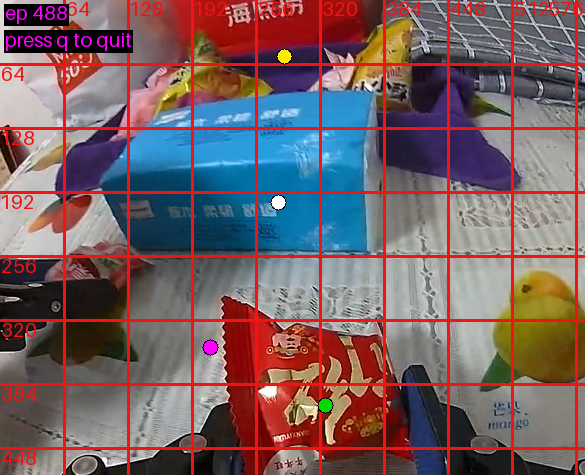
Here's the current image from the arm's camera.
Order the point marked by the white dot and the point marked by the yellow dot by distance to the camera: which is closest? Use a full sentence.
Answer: Between the point marked by the white dot and the point marked by the yellow dot, the one more in the foreground is the point marked by the white dot.
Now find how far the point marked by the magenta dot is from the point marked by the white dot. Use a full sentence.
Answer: A string stretched from the point marked by the white dot to the point marked by the magenta dot would measure 77 millimeters.
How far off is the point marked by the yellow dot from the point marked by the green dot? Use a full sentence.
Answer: The vector from the point marked by the green dot to the point marked by the yellow dot has a length of 411 millimeters.
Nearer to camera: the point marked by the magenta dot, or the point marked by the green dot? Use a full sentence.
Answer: Of the point marked by the magenta dot and the point marked by the green dot, the one in front from the camera's view is the point marked by the green dot.
